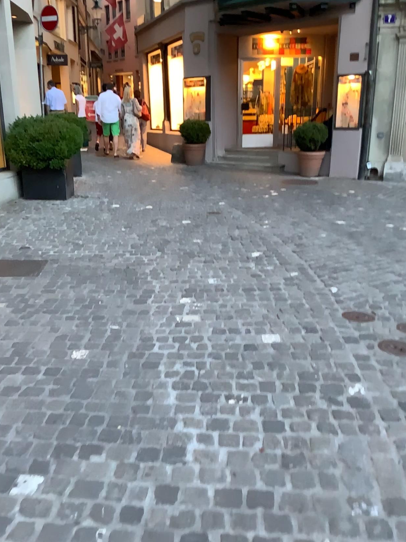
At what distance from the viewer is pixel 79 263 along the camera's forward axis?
4.46 metres

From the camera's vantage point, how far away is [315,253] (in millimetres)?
4838

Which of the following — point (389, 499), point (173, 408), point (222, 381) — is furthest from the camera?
point (222, 381)

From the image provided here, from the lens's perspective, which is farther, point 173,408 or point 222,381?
point 222,381

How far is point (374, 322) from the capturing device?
3.27 m

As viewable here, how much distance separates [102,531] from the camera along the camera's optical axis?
1612 mm

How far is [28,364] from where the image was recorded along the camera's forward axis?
269 centimetres

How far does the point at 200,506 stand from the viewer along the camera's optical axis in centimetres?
173

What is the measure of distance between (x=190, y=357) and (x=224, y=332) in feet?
1.23

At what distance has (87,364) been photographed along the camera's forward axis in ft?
8.89

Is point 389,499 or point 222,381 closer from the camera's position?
point 389,499

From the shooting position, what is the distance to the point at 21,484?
5.92 ft

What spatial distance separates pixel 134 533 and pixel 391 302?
2.59 metres

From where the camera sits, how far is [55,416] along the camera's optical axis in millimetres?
2233

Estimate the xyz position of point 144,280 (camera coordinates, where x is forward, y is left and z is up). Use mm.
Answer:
(4035, 458, -75)

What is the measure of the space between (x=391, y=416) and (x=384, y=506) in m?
0.59

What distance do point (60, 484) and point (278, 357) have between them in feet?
4.51

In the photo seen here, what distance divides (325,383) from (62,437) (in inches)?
49.0

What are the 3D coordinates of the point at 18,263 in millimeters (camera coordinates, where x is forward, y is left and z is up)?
(4417, 1566, 64)

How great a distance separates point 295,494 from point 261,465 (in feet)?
0.63

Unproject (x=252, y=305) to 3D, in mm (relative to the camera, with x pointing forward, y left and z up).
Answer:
(3550, -334, -233)

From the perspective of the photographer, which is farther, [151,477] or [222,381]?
[222,381]

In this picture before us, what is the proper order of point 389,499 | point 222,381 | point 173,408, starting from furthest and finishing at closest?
point 222,381 > point 173,408 > point 389,499
